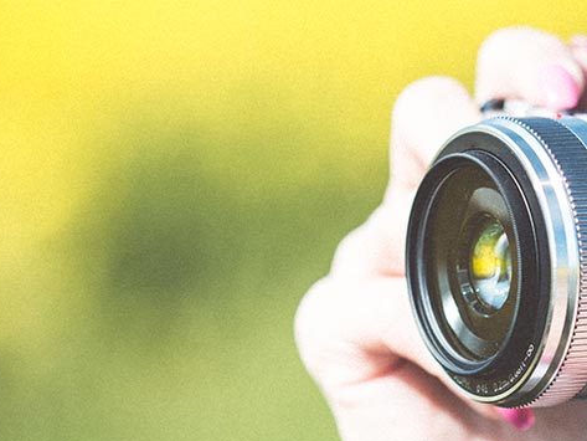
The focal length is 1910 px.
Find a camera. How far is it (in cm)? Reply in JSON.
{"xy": [576, 245], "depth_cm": 39.8}
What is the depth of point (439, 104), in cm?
49.8
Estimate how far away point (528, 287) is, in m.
0.405
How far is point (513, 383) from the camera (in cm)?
41.5
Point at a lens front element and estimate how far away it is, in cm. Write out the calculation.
Pixel: (473, 261)
Opposite edges: (470, 373), (477, 154)
Size in pixels = sqrt((477 - 470)^2 + (373 - 154)^2) = 219 px
Physical size ≈ 5.0 cm
Distance from the camera = focal length * physical size / size in pixels = 1910 * 5.0 / 219 = 43.6 cm
